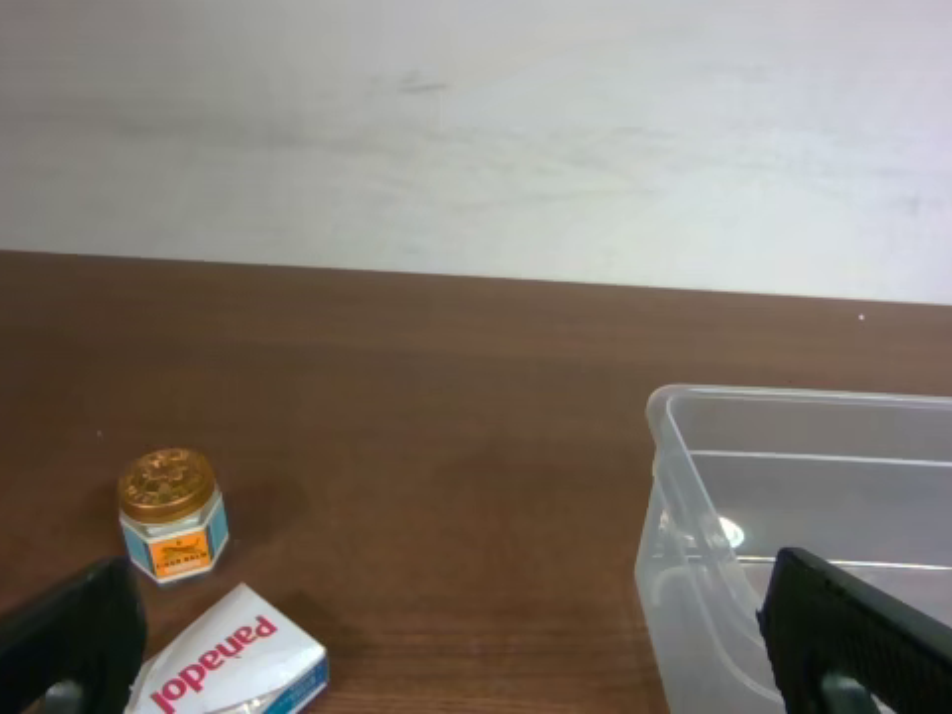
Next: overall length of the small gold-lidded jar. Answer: 2.3 inches
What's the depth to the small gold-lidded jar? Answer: 10.7 inches
